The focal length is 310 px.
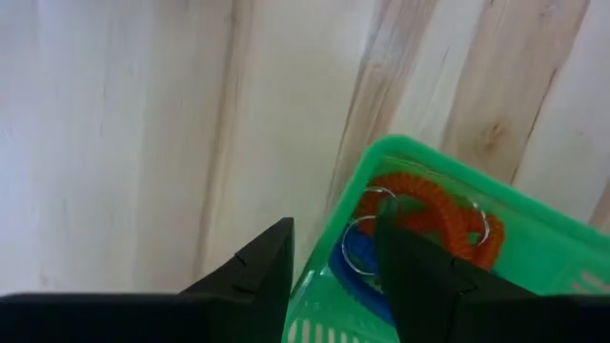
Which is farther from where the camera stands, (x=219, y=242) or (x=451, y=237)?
(x=219, y=242)

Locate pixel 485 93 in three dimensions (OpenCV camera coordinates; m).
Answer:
(0.078, -0.035, 0.134)

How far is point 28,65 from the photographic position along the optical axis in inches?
4.93

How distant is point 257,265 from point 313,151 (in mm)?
77

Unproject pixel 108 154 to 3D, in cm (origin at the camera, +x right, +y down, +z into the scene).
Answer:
(-8.9, -0.9, 13.6)

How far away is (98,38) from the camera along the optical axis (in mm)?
123

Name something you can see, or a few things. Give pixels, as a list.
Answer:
- red loop band (425,214)

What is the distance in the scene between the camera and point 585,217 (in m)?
0.152

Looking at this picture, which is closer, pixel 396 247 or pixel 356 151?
pixel 396 247

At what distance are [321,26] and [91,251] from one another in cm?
15.0

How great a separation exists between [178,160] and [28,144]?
0.065m

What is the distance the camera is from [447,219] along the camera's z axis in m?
0.127

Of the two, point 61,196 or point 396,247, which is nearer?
point 396,247

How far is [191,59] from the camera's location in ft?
0.415

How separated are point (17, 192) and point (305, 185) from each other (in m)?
0.132

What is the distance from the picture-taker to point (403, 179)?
12.8 cm

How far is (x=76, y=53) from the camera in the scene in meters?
0.125

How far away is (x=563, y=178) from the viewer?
0.146 metres
